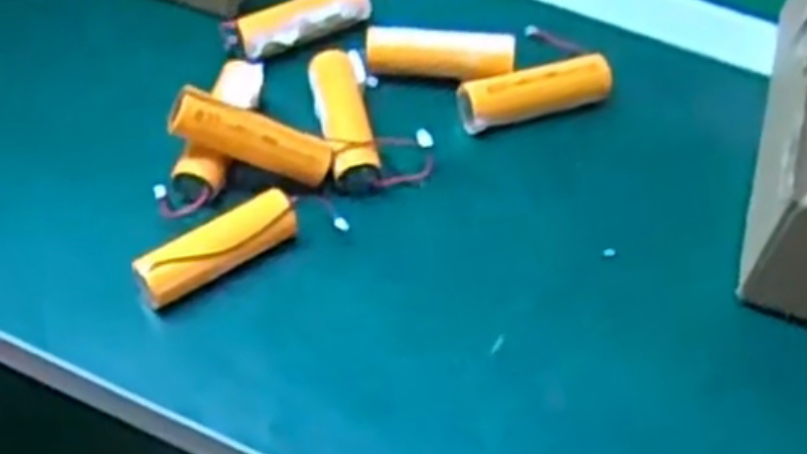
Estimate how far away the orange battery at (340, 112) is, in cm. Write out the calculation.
Edge pixels: (328, 49), (360, 191)
Actual size ≈ 6.7 cm
Size in the image = √((360 - 328)² + (191 - 49)²) = 146 px
Focal length ≈ 1090 px
Distance = focal length × actual size / size in the image = 1090 × 6.7 / 146 = 50.0 cm
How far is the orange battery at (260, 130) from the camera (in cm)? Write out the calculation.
Edge pixels: (171, 109), (329, 172)
Actual size ≈ 7.4 cm
Size in the image = √((329 - 171)² + (172 - 109)²) = 170 px
Distance = focal length × actual size / size in the image = 1090 × 7.4 / 170 = 47.4 cm
